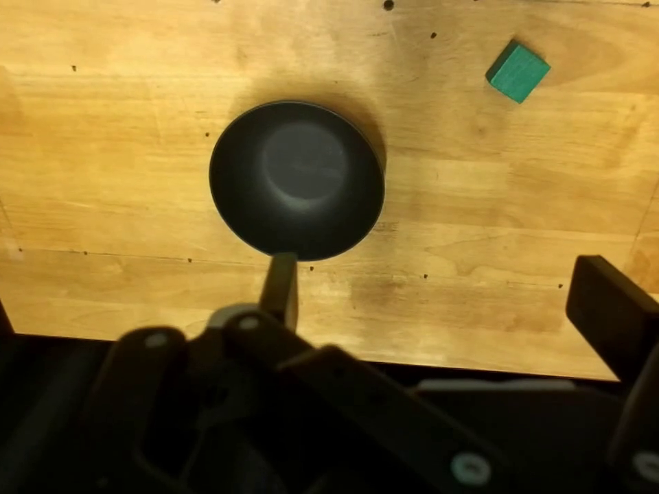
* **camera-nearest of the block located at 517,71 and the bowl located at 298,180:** the block
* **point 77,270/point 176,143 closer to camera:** point 176,143
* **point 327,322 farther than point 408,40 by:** 18.3 cm
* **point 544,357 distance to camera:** 63.0 cm
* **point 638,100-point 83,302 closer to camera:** point 638,100
